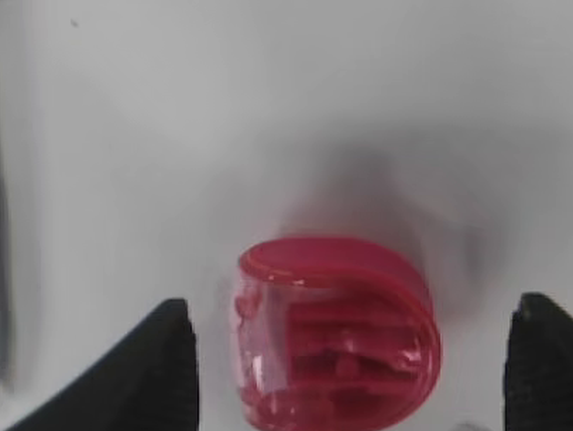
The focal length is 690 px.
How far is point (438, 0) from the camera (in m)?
0.130
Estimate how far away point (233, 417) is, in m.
0.155
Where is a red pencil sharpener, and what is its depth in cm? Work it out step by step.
Location: (332, 317)
Endpoints: (233, 337), (439, 337)
Span in the image = 439 - 233 = 206 px
Physical span ≈ 3.9 cm
Distance = focal length × physical span / span in the image = 690 × 3.9 / 206 = 13.1 cm
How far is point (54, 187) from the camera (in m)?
0.141
